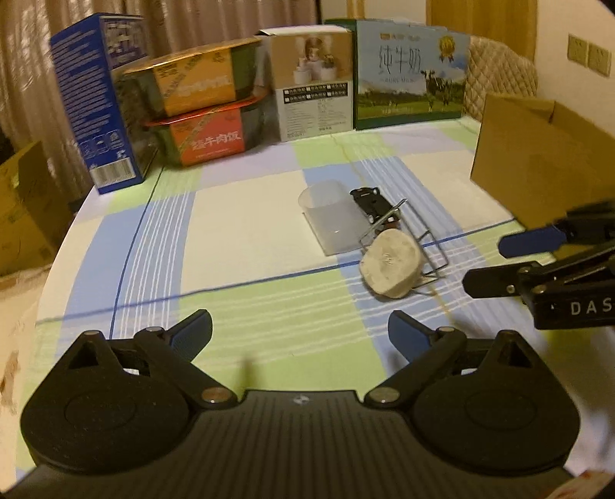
* **camera-to-spot at pixel x=377, y=108 distance:** 17.7 inches
* **deeper object, the spot at pixel x=270, y=234 vs the spot at pixel x=287, y=185:** the spot at pixel x=287, y=185
* **real distance the spot at pixel x=267, y=199 to the spot at pixel x=494, y=307:** 10.5 inches
* **the spot at pixel x=414, y=30 or the spot at pixel x=494, y=307 farther away:** the spot at pixel x=414, y=30
